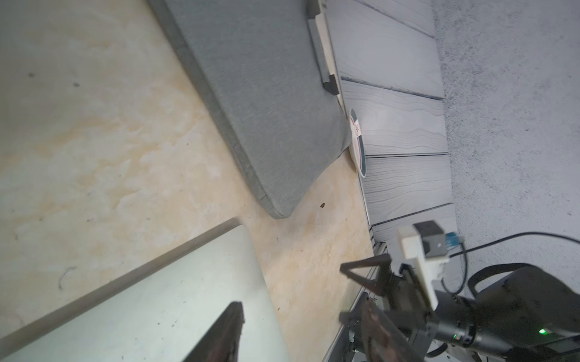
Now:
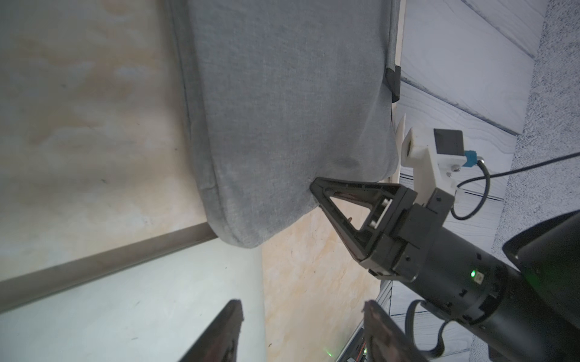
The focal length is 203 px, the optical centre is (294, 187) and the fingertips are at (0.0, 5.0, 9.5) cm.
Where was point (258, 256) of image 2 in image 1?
[250, 246]
